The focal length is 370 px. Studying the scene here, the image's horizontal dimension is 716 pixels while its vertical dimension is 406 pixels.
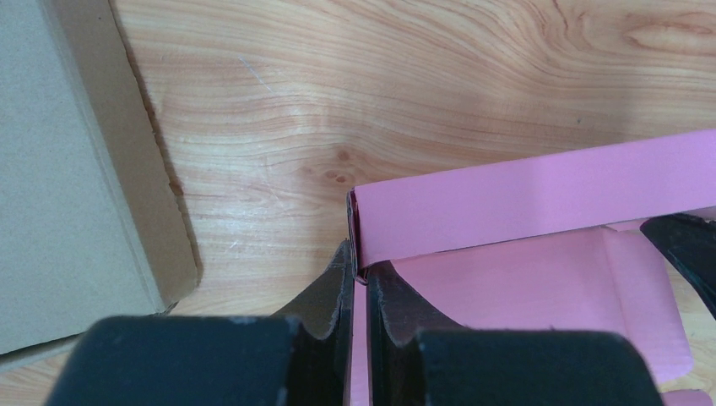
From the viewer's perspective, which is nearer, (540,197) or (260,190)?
(540,197)

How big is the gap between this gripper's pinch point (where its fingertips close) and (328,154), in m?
0.052

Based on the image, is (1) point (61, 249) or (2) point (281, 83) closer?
(1) point (61, 249)

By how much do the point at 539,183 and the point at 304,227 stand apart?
4.38 inches

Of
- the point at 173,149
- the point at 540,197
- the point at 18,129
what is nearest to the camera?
the point at 540,197

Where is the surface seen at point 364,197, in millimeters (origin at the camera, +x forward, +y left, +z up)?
(102, 0, 2)

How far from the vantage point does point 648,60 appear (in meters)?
0.187

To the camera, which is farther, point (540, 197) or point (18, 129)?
point (18, 129)

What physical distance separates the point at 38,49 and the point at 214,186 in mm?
77

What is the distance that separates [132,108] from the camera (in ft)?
0.495

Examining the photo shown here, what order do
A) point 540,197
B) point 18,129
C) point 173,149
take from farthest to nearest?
point 173,149, point 18,129, point 540,197

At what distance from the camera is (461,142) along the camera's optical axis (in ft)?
0.597

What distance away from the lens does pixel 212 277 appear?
178 millimetres

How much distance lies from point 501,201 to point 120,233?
0.451 feet

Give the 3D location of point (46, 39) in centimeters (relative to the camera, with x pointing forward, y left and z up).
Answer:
(12.6, 11.1, 5.8)

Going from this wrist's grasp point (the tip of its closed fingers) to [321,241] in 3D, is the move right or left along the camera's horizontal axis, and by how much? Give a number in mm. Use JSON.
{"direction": "left", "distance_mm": 20}

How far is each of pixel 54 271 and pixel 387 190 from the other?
132mm

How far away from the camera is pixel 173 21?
0.523ft

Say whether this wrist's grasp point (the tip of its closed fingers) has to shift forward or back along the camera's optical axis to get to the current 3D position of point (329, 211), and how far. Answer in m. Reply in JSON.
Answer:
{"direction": "forward", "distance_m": 0.030}

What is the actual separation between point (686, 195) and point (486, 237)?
60 mm

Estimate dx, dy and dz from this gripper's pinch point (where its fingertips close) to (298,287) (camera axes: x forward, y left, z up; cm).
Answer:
(3.4, 3.2, -2.3)

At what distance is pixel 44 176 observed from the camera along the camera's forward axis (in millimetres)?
132

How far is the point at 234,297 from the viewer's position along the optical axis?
180 millimetres

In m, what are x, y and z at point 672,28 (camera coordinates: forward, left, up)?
(0.186, -0.158, 0.092)

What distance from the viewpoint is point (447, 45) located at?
17.4cm

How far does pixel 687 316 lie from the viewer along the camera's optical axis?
0.212 meters

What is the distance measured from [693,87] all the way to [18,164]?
310 mm
